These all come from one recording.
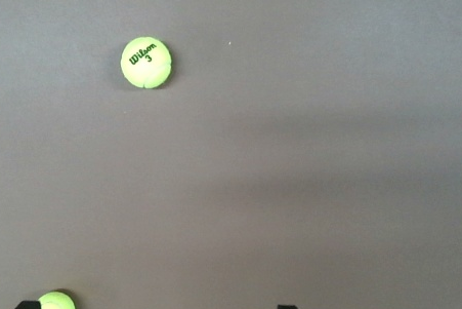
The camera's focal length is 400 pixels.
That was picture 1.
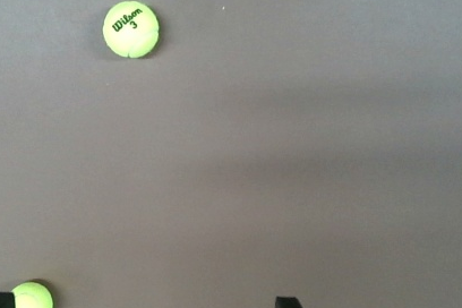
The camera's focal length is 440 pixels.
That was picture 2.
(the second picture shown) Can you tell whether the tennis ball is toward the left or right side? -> left
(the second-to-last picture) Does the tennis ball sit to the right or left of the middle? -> left
